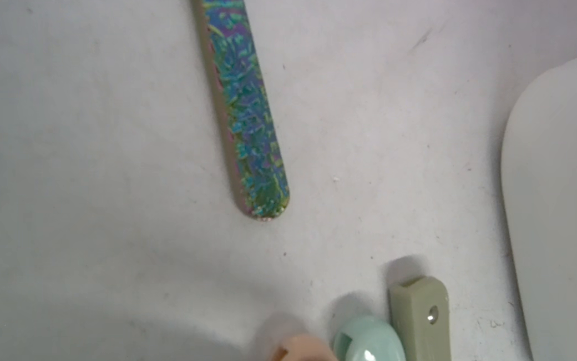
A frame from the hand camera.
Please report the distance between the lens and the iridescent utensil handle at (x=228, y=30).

~0.09 metres

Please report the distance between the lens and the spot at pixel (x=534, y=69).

~0.17 metres

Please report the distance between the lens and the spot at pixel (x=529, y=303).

~0.16 metres

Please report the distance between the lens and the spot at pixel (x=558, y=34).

~0.18 metres

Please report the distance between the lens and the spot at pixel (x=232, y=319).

~0.10 metres

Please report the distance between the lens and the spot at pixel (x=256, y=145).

~0.09 metres

